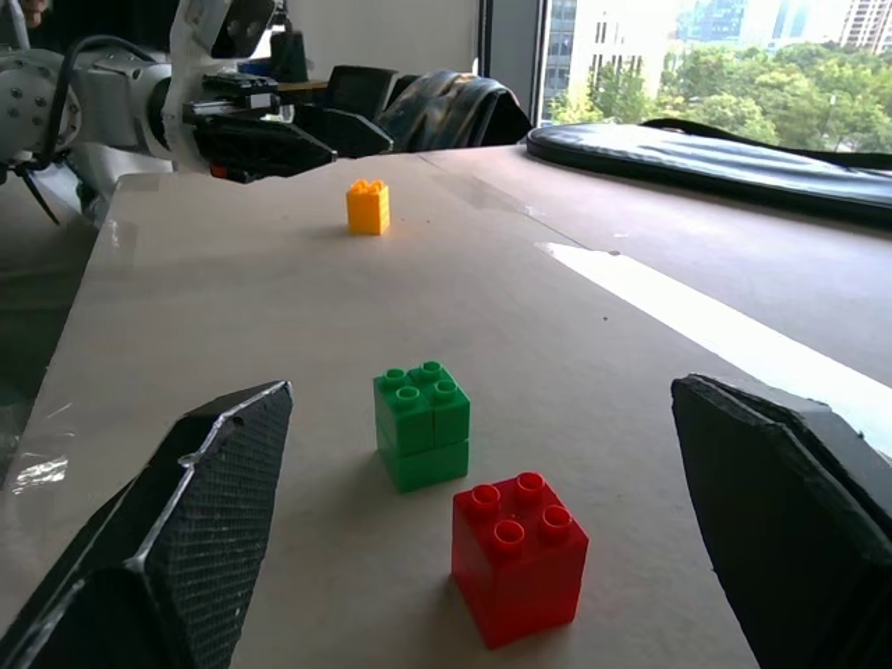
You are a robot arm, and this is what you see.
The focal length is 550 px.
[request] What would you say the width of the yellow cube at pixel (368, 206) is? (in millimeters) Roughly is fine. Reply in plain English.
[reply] It's about 38 mm across.
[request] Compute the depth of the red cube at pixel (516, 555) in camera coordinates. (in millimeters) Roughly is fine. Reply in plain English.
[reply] Its depth is about 153 mm.
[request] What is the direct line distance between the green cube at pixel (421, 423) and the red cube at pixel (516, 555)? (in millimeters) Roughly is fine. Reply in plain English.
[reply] Roughly 70 mm.
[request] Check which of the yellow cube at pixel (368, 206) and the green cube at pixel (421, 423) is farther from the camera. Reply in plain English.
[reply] The yellow cube, it's more distant.
